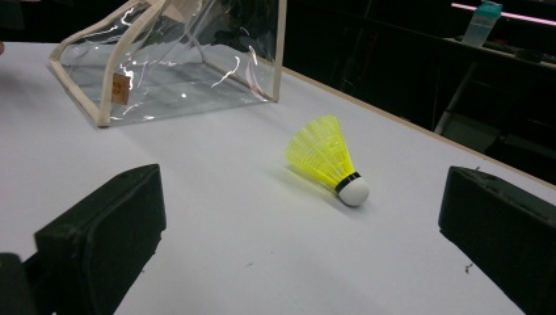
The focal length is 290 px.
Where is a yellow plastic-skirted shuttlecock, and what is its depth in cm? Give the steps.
Pixel: (317, 154)
Endpoints: (305, 125), (339, 196)
Size in pixels = √((339 - 305)² + (196 - 125)²) = 79 px
Actual size ≈ 7.1 cm
Depth = focal length × actual size / size in pixels = 290 × 7.1 / 79 = 26.1 cm
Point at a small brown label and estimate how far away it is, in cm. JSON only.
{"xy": [121, 80], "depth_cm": 30.1}
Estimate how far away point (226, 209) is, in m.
0.225
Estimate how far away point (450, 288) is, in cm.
20.0
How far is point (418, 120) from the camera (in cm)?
180.3
